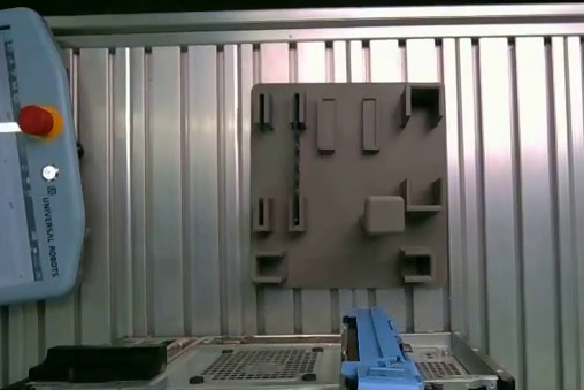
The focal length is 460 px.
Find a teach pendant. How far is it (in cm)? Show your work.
Position in the image: (23, 153)
Endpoints: (33, 12), (33, 299)
Size in pixels = 299 - 12 = 287 px
Actual size: about 28.9 cm
Distance from the camera = focal length * actual size / size in pixels = 460 * 28.9 / 287 = 46.3 cm
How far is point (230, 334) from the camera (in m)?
0.48
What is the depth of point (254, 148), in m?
0.48
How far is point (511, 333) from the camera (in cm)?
48.4
